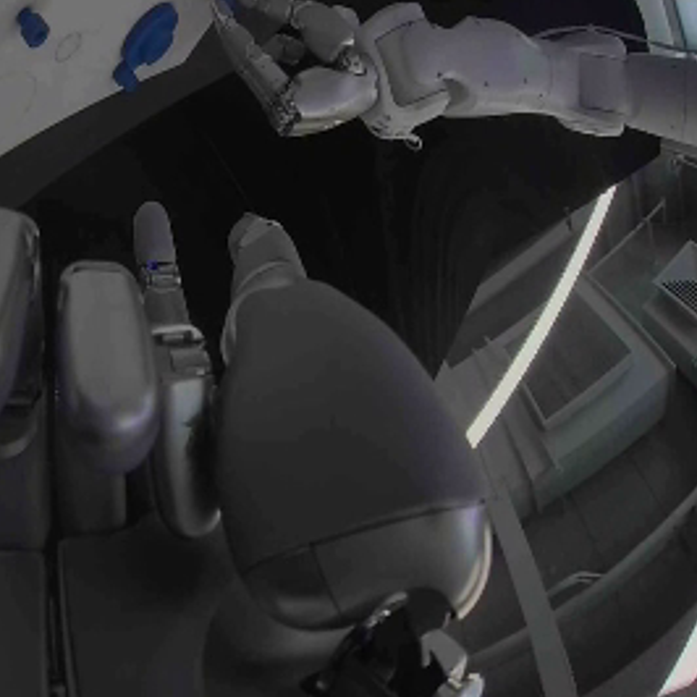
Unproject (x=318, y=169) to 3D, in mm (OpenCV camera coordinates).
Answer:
(-77, -435, 1015)

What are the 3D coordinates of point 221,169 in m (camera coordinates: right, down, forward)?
(-0.316, -0.373, 0.814)

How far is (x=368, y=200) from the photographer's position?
115.9 centimetres

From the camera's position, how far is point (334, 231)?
3.627 ft

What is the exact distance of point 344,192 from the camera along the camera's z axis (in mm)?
1093

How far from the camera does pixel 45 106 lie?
171 mm

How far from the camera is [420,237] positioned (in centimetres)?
136.4

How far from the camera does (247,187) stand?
0.887 metres

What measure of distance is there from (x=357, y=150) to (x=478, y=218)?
0.733 metres

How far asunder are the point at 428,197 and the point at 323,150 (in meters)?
0.500

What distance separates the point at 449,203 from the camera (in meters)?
1.409

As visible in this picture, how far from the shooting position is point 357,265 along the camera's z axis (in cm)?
120.4

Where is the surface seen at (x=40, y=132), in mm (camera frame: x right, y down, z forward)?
(-259, -150, 196)

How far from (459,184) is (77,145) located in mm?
1410

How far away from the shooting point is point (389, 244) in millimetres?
1272

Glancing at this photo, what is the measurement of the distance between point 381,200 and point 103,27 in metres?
1.091
